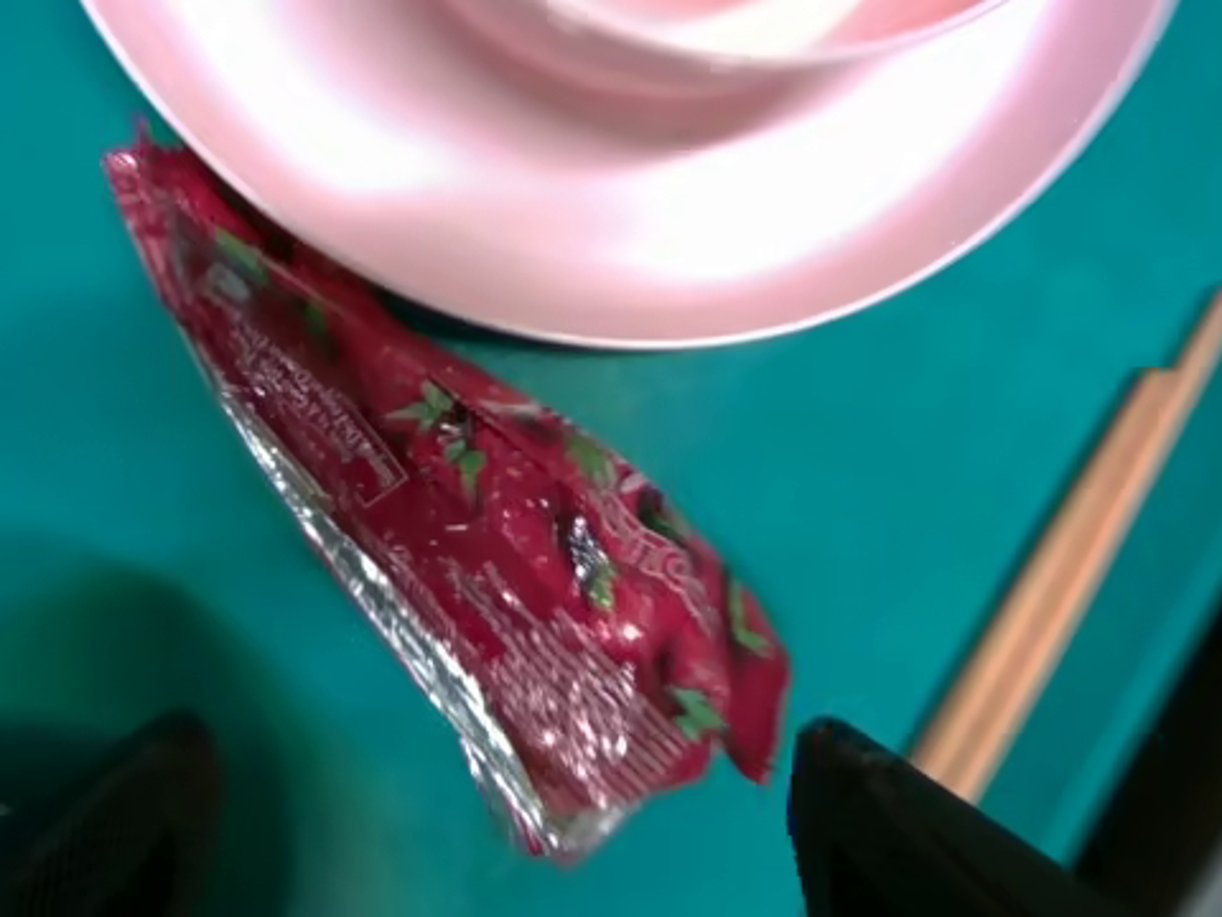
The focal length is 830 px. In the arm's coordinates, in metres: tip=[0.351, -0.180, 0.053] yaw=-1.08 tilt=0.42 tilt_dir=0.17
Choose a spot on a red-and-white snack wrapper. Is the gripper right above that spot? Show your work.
Red-and-white snack wrapper: pixel (484, 599)
Where the gripper would land: (477, 677)
Error right in the picture ≈ 0.001 m
Error up in the picture ≈ 0.012 m
Picture right, in the arm's axes = (cos(yaw), sin(yaw)) = (cos(-1.08), sin(-1.08)) = (0.471, -0.882)
Picture up, in the arm's axes = (-sin(yaw), cos(yaw)) = (0.882, 0.471)
Move = error right × picture right + error up × picture up = 0.001 × (0.471, -0.882) + 0.012 × (0.882, 0.471) = (0.011, 0.005) m
New position = tip + move = (0.351, -0.180) + (0.011, 0.005) = (0.362, -0.175) m
Distance to move = √(0.011² + 0.005²) = 0.012 m
Lined up (within 0.02 m)? 0.012 < 0.02, so yes
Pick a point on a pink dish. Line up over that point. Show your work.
Pink dish: pixel (660, 207)
Where the gripper would land: (477, 677)
Error right in the picture ≈ 0.032 m
Error up in the picture ≈ 0.074 m
Picture right, in the arm's axes = (cos(yaw), sin(yaw)) = (cos(-1.08), sin(-1.08)) = (0.471, -0.882)
Picture up, in the arm's axes = (-sin(yaw), cos(yaw)) = (0.882, 0.471)
Move = error right × picture right + error up × picture up = 0.032 × (0.471, -0.882) + 0.074 × (0.882, 0.471) = (0.080, 0.007) m
New position = tip + move = (0.351, -0.180) + (0.080, 0.007) = (0.431, -0.173) m
Distance to move = √(0.080² + 0.007²) = 0.080 m
Lined up already (within 0.02 m)? 0.080 ≥ 0.02, so no
